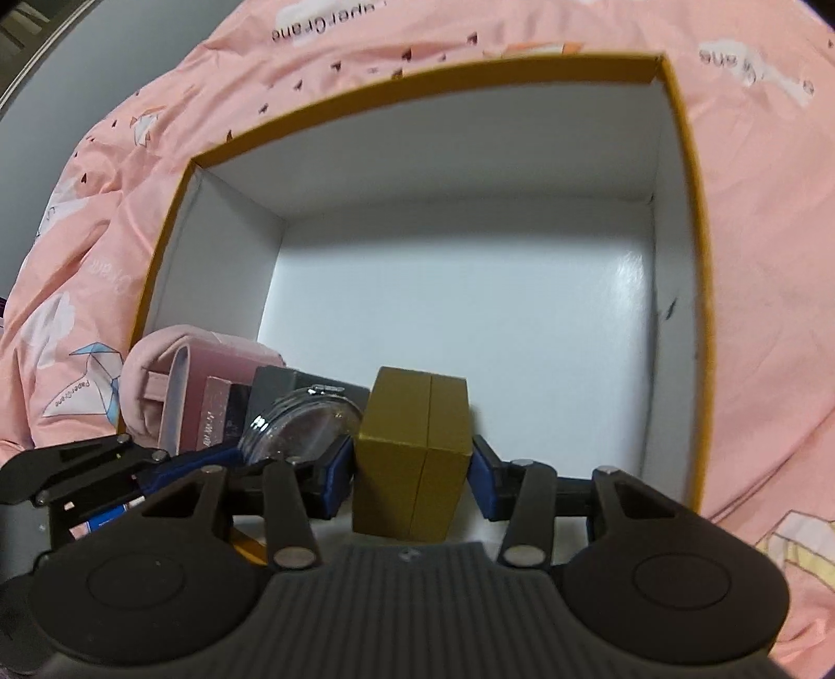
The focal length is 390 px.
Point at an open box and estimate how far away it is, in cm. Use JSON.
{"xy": [689, 220], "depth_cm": 9.7}
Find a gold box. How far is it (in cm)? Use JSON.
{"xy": [413, 460], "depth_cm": 12.1}
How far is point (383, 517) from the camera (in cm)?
13.3
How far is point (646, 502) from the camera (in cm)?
6.9
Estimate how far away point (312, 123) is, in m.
0.174
